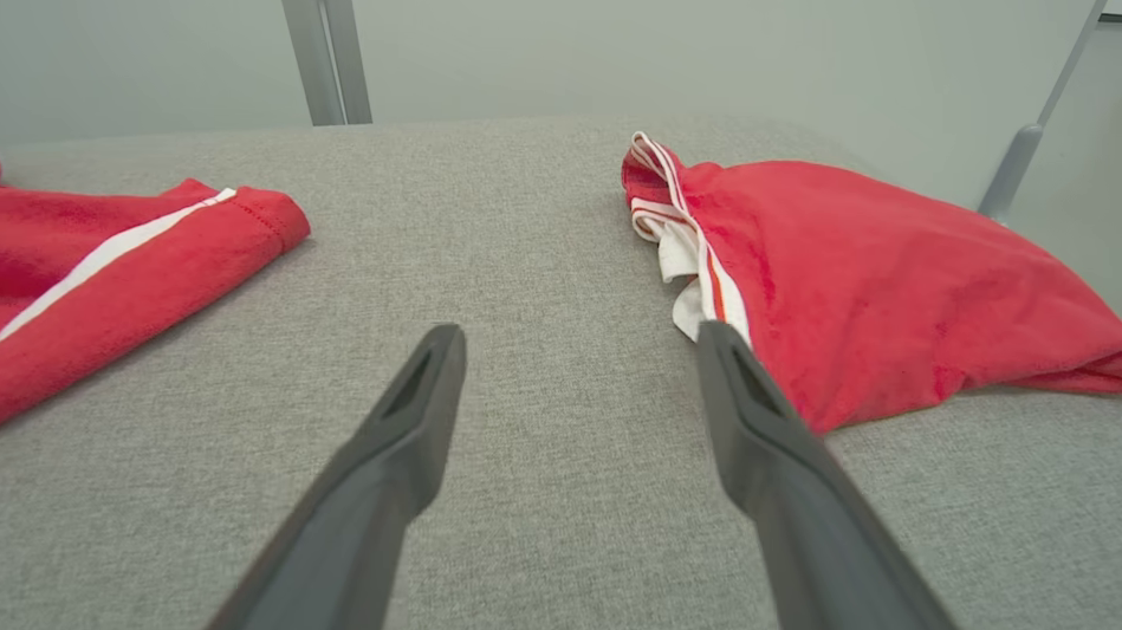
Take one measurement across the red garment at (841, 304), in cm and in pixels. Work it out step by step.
Real size ≈ 20.4 cm
Edges: (661, 246), (1113, 393)
Size in pixels = √((1113 - 661)² + (393 - 246)²) = 475 px
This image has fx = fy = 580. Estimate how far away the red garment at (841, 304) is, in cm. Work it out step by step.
Depth = focal length · real size / size in pixels = 580 · 20.4 / 475 = 24.9 cm
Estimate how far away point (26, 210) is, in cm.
23.8
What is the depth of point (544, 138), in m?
0.399
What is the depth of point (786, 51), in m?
0.732
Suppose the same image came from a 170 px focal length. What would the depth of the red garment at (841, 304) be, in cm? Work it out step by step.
Depth = focal length · real size / size in pixels = 170 · 20.4 / 475 = 7.3 cm
